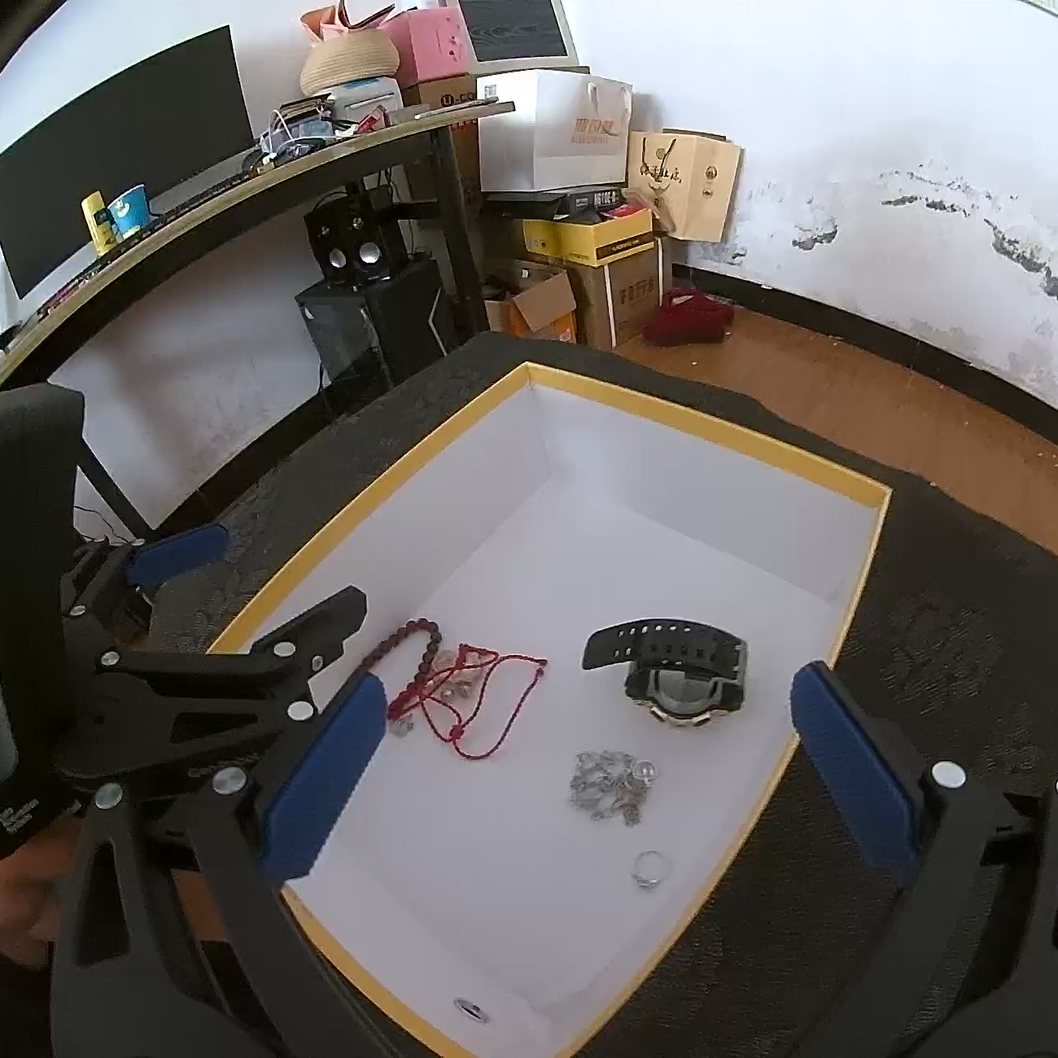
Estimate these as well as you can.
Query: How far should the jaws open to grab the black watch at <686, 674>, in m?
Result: Approximately 0.082m
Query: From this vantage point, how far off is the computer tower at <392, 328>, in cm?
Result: Approximately 93.0cm
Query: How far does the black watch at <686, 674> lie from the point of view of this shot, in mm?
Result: Approximately 231mm
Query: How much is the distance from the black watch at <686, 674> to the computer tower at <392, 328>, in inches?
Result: Approximately 38.5in
